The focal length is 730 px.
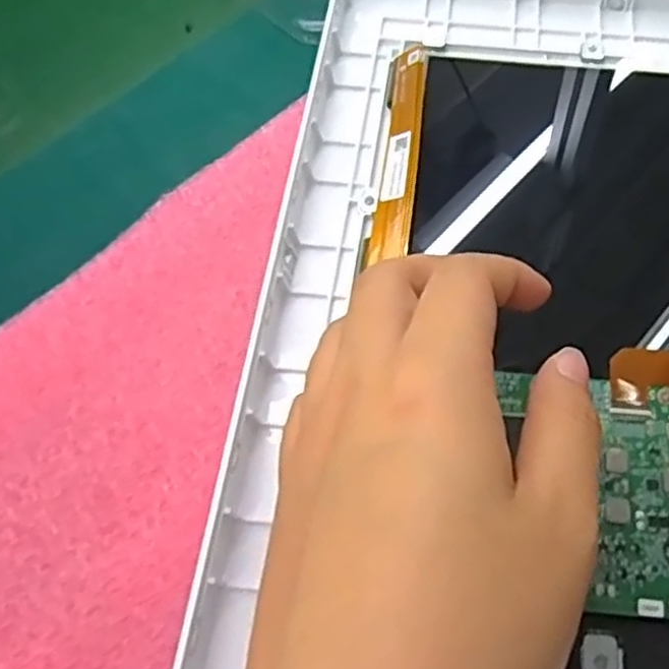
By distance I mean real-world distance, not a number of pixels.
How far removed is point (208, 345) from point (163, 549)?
70mm

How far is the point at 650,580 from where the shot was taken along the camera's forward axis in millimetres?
209

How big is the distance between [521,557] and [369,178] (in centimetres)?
17.6

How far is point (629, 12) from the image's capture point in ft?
0.992

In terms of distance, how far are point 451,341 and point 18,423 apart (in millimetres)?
180

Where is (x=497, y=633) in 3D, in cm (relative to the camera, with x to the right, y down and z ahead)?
(3.1, 5.5, 13.9)

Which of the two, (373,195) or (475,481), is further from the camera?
(373,195)

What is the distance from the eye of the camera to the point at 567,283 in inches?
49.48

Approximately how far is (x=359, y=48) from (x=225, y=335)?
13.8 centimetres

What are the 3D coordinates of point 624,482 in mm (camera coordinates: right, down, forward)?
(90, 46, 220)

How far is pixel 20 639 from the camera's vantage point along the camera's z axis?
253mm

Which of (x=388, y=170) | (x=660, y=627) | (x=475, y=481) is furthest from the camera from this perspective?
(x=388, y=170)

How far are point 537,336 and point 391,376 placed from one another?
121.7cm

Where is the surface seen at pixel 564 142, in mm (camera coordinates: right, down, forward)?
(300, -248, 894)

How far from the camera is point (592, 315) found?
1.318 m

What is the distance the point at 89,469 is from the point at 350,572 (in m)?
0.149

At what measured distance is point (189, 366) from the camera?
282 mm

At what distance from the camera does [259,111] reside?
34.5cm

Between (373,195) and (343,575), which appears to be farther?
(373,195)

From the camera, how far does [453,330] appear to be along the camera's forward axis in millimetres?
168

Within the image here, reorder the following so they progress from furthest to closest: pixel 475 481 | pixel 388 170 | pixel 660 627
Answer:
pixel 388 170, pixel 660 627, pixel 475 481

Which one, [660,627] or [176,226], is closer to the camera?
[660,627]

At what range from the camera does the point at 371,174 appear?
0.937 feet
